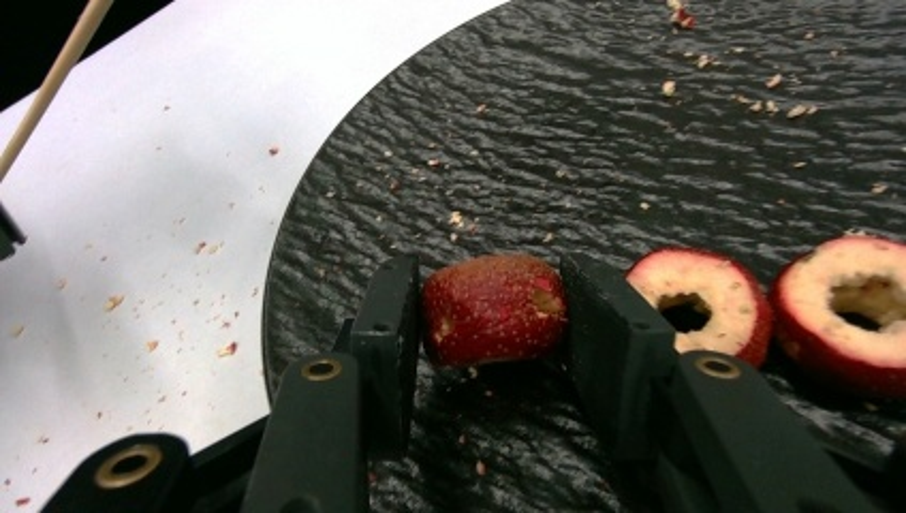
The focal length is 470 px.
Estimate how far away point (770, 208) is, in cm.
11.6
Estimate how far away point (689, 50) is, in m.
0.15
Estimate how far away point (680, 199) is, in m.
0.13
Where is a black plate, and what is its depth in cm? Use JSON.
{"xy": [520, 131], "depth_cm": 15.5}
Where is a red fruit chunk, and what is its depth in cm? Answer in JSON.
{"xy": [492, 298], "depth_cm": 8.9}
